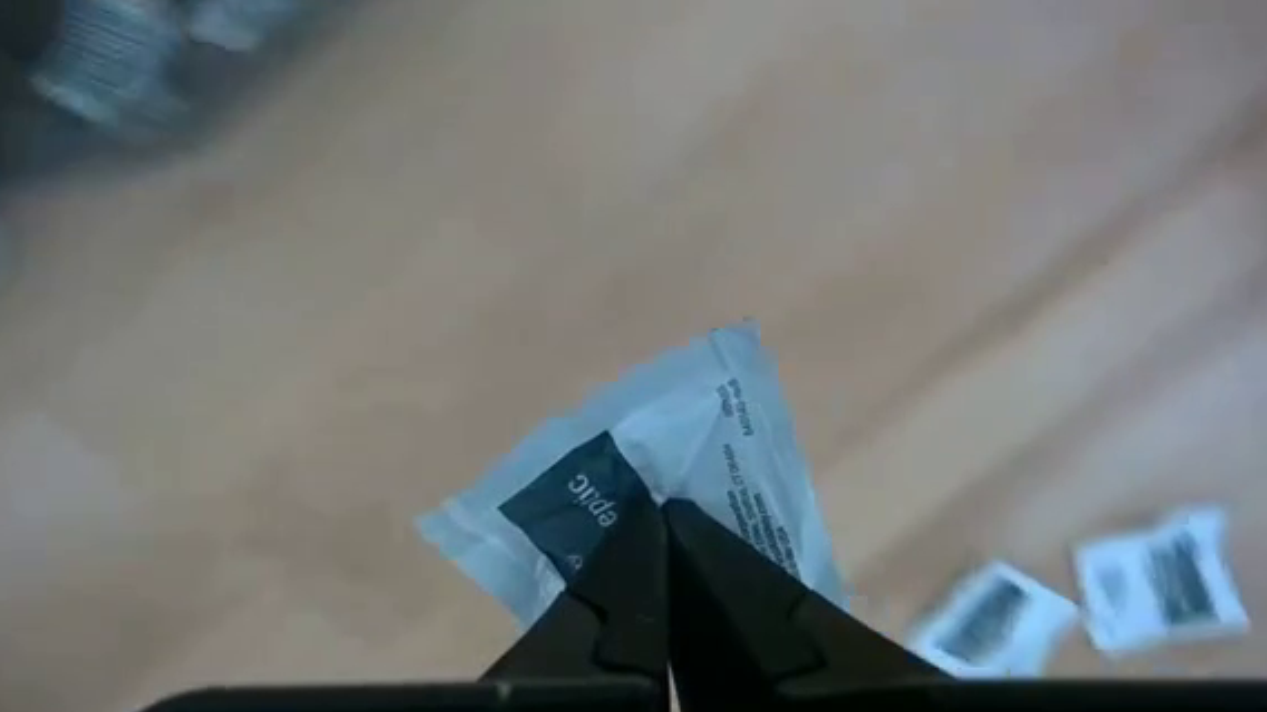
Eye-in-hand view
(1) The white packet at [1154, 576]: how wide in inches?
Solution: Roughly 2.2 in
